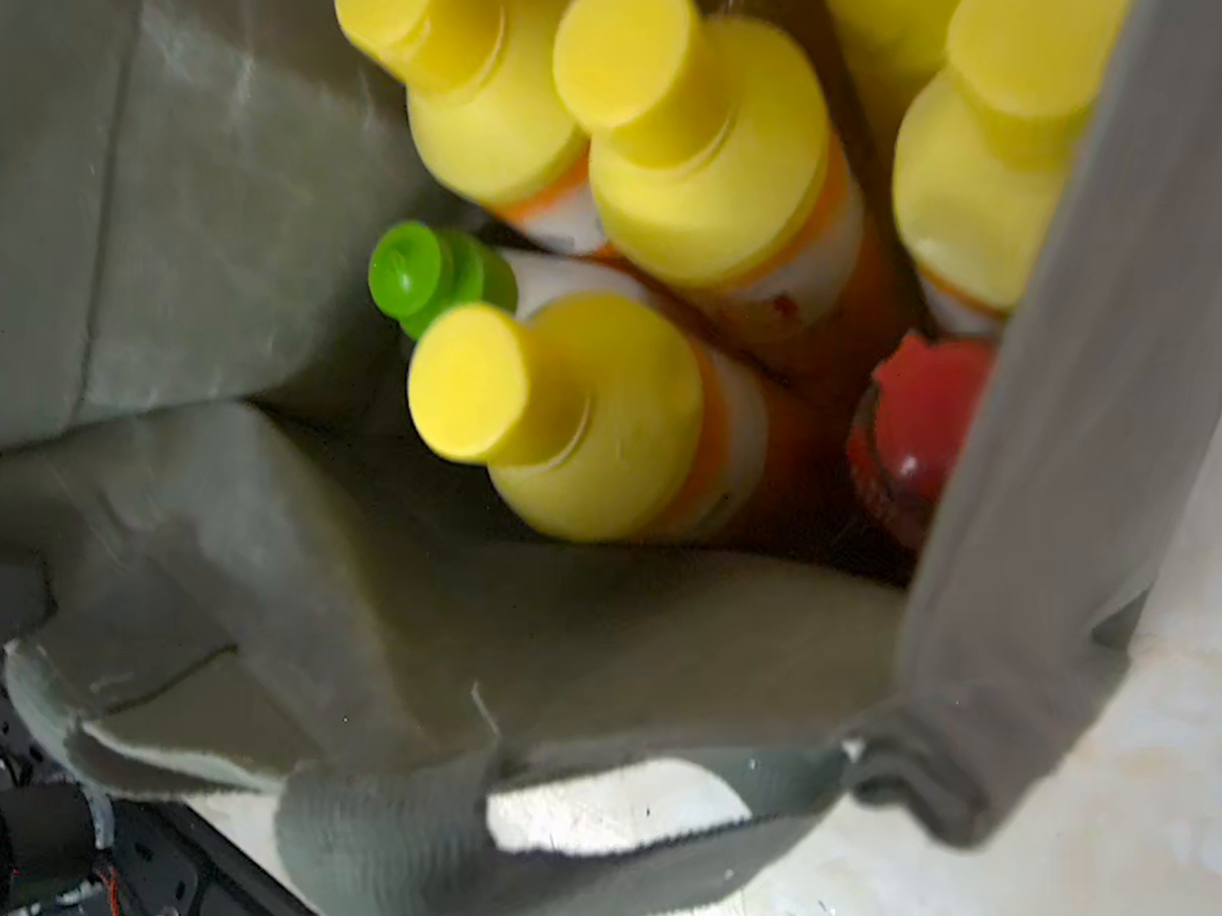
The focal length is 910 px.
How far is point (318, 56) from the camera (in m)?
0.220
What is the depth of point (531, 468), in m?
0.184
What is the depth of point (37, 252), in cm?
19.8
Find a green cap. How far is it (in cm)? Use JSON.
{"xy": [439, 268], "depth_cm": 20.9}
